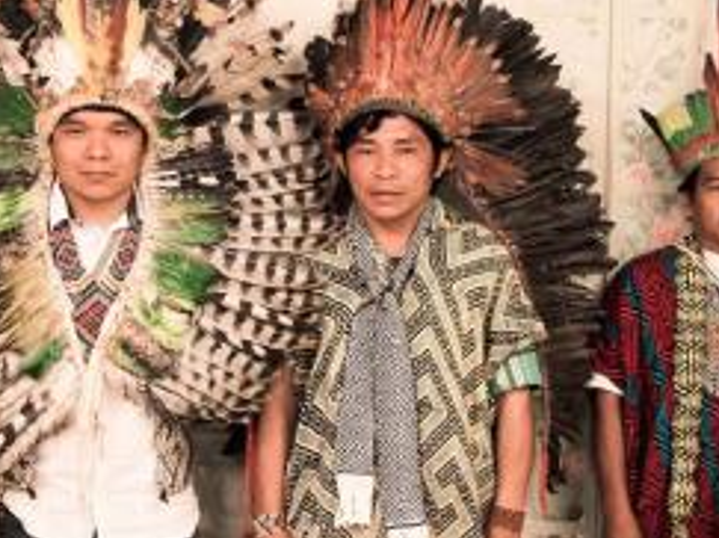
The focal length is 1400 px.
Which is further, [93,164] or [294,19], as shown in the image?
[294,19]

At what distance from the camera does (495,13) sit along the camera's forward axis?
10.6 ft

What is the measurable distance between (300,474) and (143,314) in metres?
0.46

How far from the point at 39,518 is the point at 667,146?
1630 mm

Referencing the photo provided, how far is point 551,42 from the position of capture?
346 centimetres

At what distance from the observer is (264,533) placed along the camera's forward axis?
2853mm

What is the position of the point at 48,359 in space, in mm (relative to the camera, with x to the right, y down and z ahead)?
(-627, 182, 2785)

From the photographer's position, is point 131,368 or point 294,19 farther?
point 294,19

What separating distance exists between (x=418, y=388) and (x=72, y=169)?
83cm

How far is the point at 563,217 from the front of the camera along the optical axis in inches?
126

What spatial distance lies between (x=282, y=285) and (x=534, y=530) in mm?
1048

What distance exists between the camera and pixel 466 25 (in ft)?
10.4

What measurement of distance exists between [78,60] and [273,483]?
95 cm

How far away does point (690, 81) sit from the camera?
3495 millimetres

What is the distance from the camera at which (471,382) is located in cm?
288

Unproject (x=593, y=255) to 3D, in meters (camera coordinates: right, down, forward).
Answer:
(0.53, -0.03, 3.23)

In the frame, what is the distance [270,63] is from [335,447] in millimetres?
807

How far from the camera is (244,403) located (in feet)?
9.45

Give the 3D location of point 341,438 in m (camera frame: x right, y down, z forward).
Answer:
(-0.04, 0.35, 2.83)

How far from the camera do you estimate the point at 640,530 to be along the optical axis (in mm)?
3147
